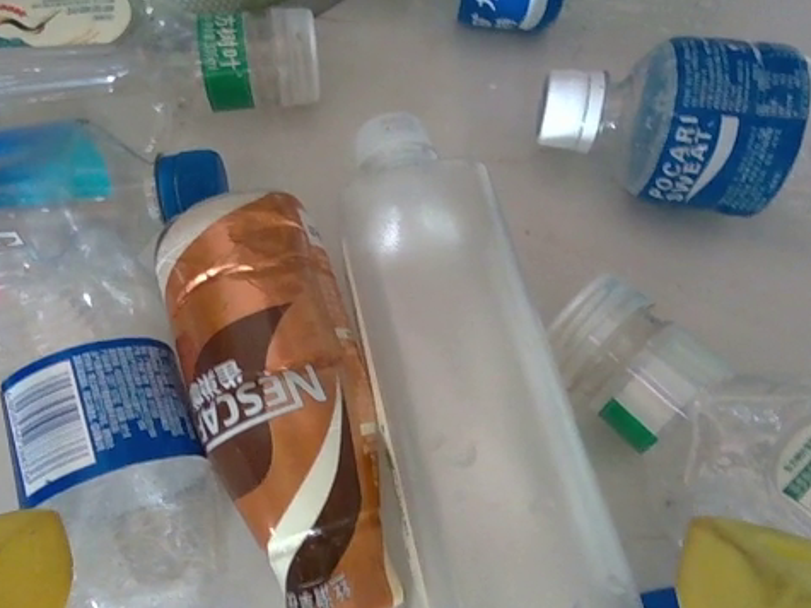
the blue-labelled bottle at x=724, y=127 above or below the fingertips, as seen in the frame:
Above.
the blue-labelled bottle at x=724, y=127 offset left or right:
Right by 12 centimetres.
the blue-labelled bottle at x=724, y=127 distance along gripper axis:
17 centimetres.
